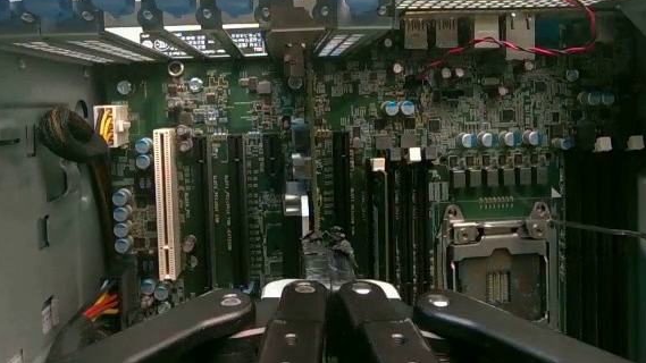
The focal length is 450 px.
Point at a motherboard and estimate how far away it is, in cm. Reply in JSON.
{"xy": [396, 161], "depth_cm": 25.4}
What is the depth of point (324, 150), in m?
0.266
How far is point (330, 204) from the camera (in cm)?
26.8
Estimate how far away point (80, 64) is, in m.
0.238
